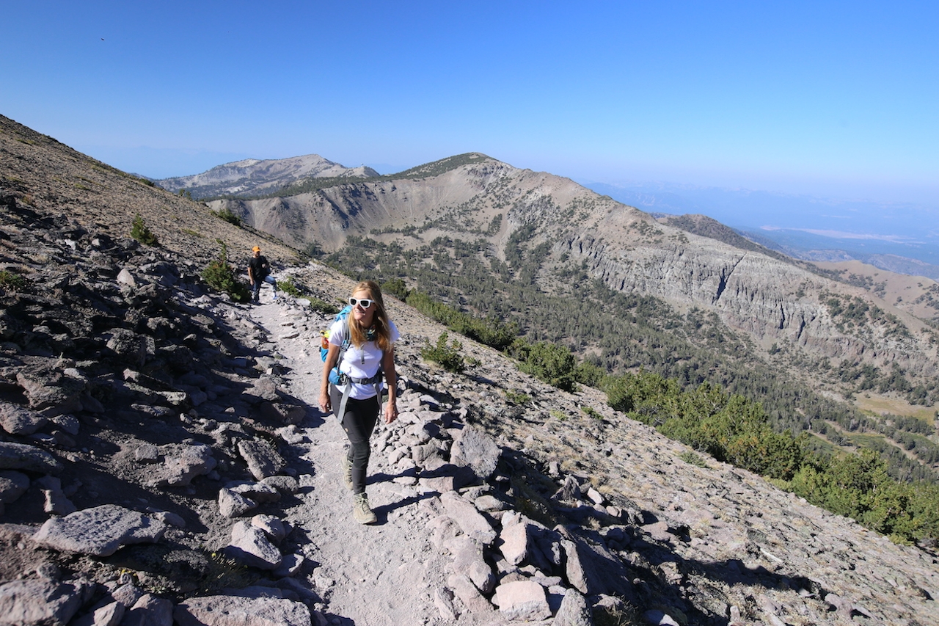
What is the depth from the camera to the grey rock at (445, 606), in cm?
421.5
